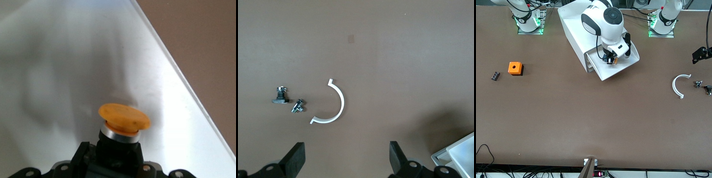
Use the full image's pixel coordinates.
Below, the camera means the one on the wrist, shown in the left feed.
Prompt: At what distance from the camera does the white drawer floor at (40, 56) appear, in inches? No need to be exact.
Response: around 7 in

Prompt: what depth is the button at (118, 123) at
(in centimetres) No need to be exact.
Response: around 14 cm

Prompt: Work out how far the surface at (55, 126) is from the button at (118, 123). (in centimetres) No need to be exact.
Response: around 8 cm

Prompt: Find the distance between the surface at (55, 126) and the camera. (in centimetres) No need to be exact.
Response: around 18 cm

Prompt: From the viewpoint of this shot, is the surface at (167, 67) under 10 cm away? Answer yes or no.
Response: no

